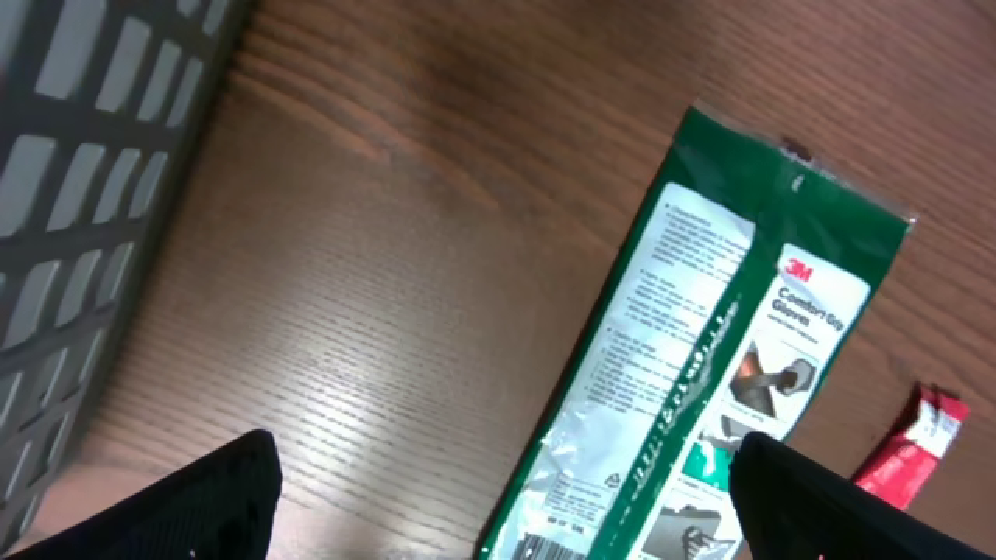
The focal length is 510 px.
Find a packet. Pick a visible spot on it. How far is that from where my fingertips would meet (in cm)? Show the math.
Where the fingertips would meet: at (497, 460), depth ≈ 9.5 cm
Packet: at (758, 249), depth ≈ 25.5 cm
Ahead = object depth - fingertip depth = 25.5 - 9.5 = 16.0 cm
Right of the fingertips ≈ 13.0 cm
Down from the fingertips ≈ -5.0 cm
Total distance = √(ahead² + right² + down²) = √(16.0² + 13.0² + (-5.0)²) = 21.2 cm
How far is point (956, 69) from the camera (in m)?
0.268
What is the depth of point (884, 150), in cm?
27.0
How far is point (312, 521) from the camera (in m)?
0.264
